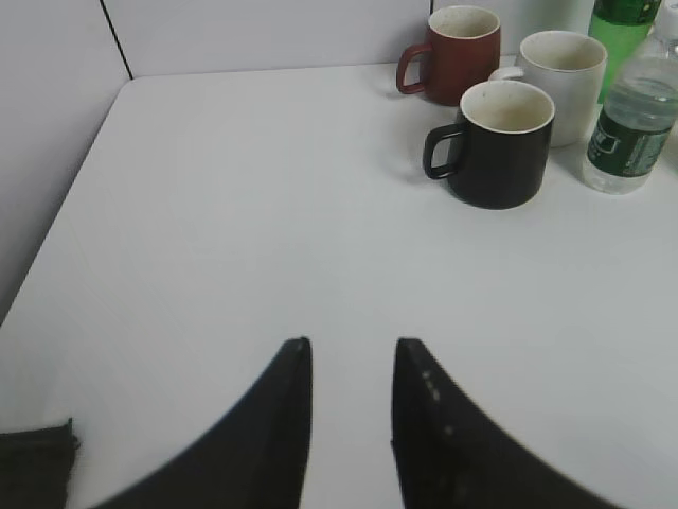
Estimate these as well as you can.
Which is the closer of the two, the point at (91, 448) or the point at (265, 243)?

The point at (91, 448), by the look of it.

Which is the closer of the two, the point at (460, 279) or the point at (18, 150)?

The point at (460, 279), by the look of it.

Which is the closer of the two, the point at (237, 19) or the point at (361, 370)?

The point at (361, 370), by the look of it.

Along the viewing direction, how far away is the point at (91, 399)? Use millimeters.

Estimated at 372mm.

